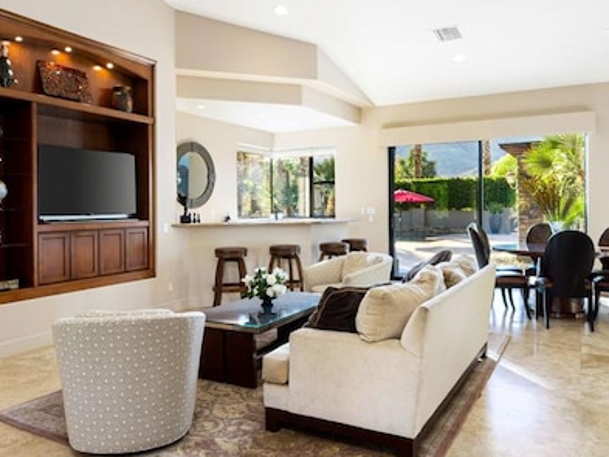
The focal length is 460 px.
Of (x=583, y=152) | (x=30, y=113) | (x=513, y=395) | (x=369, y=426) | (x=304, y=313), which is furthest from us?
(x=583, y=152)

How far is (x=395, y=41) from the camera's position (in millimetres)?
5678

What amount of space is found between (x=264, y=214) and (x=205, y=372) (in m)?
5.14

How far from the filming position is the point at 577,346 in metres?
3.99

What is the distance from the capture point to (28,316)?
15.5 ft

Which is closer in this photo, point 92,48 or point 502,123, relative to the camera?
point 92,48

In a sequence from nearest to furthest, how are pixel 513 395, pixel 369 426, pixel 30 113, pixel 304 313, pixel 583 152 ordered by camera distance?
pixel 369 426, pixel 513 395, pixel 304 313, pixel 30 113, pixel 583 152

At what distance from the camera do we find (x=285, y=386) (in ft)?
8.89

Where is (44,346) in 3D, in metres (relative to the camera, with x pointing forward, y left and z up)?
(4.83, 2.42, -1.10)

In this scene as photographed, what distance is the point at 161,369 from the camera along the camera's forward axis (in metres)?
2.58

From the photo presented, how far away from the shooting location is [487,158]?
697 centimetres

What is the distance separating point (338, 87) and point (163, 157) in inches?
103

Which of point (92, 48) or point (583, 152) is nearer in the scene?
point (92, 48)

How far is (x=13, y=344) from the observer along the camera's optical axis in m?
4.60

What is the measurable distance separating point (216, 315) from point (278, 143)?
5371 mm

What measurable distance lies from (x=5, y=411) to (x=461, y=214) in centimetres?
622

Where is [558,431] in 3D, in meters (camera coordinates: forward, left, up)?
(2.55, -1.48, -1.18)

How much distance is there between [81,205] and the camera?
17.6 ft

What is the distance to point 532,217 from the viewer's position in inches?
263

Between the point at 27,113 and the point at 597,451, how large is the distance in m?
5.37

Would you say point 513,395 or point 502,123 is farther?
point 502,123

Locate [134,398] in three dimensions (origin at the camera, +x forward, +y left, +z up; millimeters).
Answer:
(2557, 851, -868)

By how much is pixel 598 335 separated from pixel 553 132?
3125 mm
